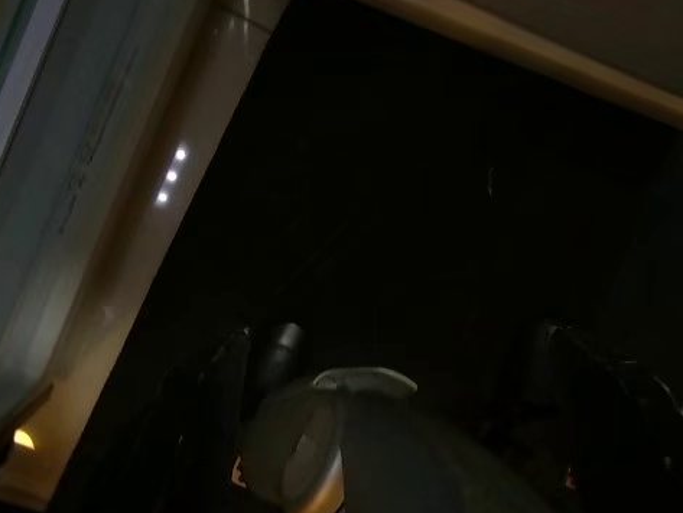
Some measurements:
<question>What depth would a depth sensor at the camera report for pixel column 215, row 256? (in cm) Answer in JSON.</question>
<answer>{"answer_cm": 64.1}</answer>
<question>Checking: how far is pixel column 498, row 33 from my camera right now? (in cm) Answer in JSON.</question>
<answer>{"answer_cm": 64.0}</answer>
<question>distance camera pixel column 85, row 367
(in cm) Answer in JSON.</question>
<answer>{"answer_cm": 64.0}</answer>
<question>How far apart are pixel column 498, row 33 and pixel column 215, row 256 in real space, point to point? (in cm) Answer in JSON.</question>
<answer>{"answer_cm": 39.0}</answer>
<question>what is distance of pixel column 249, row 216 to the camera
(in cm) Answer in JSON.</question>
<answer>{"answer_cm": 64.7}</answer>
